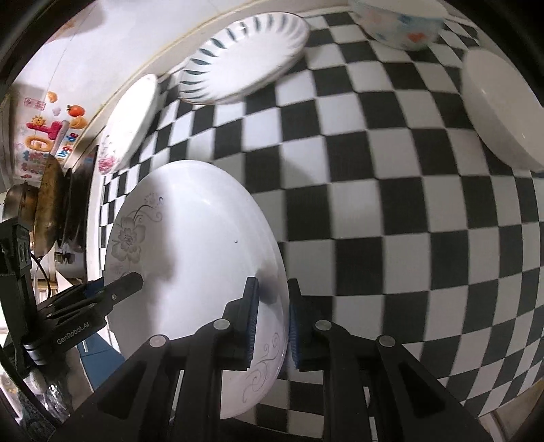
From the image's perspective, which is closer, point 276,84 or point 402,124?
point 402,124

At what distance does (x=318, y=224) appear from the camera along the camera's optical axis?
0.575 ft

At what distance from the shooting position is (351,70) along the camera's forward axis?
16.8cm

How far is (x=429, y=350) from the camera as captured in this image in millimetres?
127

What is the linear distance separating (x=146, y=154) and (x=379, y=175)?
1.058 ft

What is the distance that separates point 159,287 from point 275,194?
14.6cm

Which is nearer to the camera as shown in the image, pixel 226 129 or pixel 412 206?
pixel 412 206

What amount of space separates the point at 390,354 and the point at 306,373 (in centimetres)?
14.6

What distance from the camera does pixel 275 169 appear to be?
19.3cm

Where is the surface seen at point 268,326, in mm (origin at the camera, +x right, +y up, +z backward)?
(-3, -58, -118)

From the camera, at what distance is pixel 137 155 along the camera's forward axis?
0.285m

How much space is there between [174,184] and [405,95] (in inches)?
9.25

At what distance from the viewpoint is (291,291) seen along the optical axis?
0.109 m

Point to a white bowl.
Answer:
[500,109]

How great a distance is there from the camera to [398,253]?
0.149 meters

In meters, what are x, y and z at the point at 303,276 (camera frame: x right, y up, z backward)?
(0.027, -0.040, -0.177)

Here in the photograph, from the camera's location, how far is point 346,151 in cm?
16.9

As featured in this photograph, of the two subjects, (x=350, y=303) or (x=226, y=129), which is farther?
(x=226, y=129)
